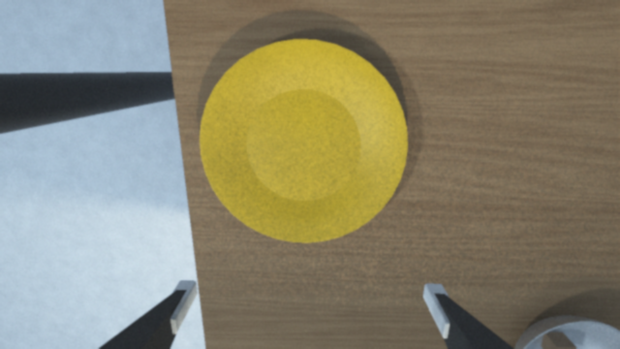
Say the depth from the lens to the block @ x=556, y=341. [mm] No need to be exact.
450 mm.
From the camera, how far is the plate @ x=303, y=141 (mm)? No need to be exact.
384 mm.
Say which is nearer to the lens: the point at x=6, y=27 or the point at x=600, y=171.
The point at x=600, y=171.
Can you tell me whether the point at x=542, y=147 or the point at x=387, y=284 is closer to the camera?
The point at x=542, y=147.
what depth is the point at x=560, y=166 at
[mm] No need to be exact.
389 mm.
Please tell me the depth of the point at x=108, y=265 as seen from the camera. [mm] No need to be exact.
1535 mm.
